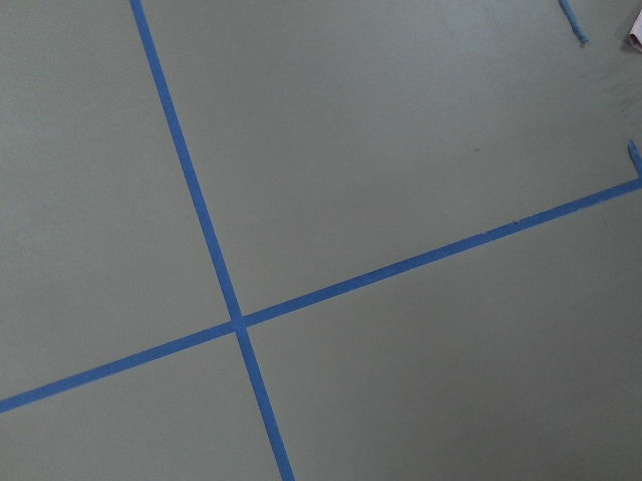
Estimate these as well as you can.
(1) Is the spot at (323,29) more than 58 cm from where the picture was taken?
A) No B) Yes
Solution: A) No
(2) Please tell me the depth of the spot at (435,242) as seen from the camera.
A) 198.2 cm B) 42.4 cm C) 118.6 cm D) 70.9 cm
Solution: B) 42.4 cm
(3) is the camera less than 90 cm away from the spot at (540,399)
A) No B) Yes
Solution: B) Yes
